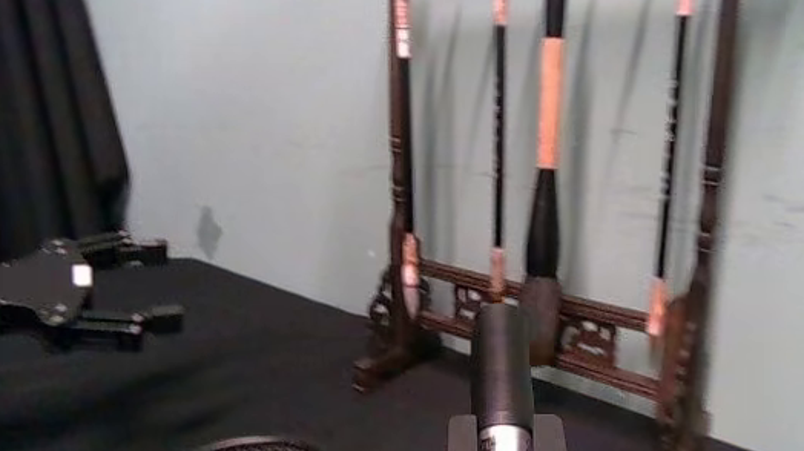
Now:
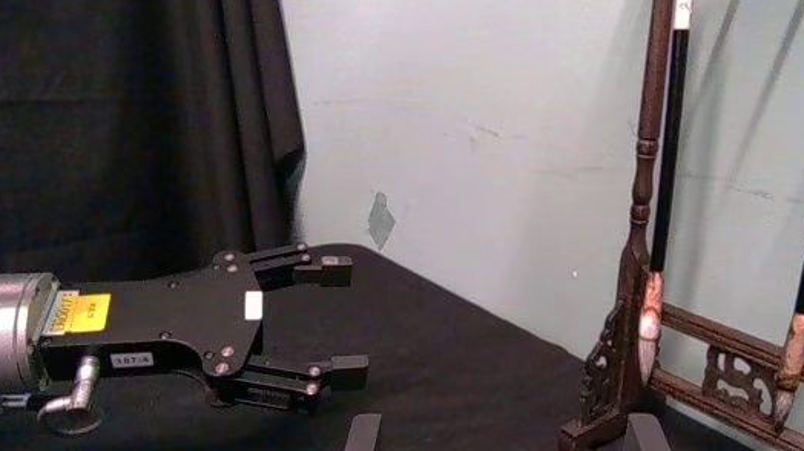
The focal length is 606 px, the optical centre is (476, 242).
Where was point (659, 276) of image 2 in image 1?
[412, 237]
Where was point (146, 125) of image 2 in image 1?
out of view
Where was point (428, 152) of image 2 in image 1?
[245, 165]
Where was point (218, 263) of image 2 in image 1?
[47, 247]
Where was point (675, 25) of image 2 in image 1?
[399, 55]
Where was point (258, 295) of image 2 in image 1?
[86, 268]
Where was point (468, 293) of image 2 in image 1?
[290, 285]
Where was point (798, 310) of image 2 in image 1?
[494, 246]
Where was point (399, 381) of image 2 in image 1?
[224, 354]
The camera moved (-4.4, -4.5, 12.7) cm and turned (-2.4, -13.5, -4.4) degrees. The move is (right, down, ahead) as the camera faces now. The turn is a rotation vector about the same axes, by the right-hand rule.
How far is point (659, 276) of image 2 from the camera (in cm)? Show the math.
In image 1: (412, 237)
Lens distortion: small
With the camera's turn undone = (412, 237) rotated by (2.4, 13.5, 4.4) degrees = (557, 212)
Disparity in x = 557 - 659 = -102 px
Pixels from centre = 557 - 476 = 81 px
Depth = (focal length · move right - pixels from centre · move ahead) / disparity = (606 · (-4.4) - 81 · 12.7) / (-102) = (-2666.4 - 1028.7) / (-102) = -3695.1 / (-102) = 36.2 cm
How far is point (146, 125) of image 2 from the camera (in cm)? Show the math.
In image 1: out of view, so can't triangulate
Estimated depth ≈ 85.2 cm
